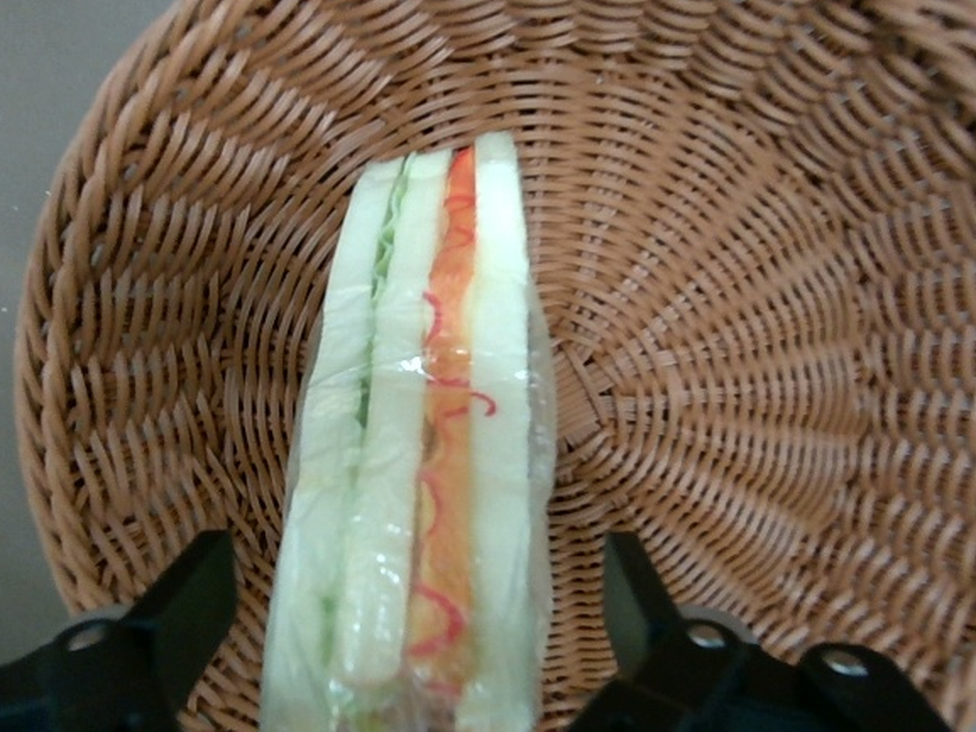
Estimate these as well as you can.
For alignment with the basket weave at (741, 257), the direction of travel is right.
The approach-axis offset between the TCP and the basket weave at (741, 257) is 5 cm.
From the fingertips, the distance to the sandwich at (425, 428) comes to 4 cm.
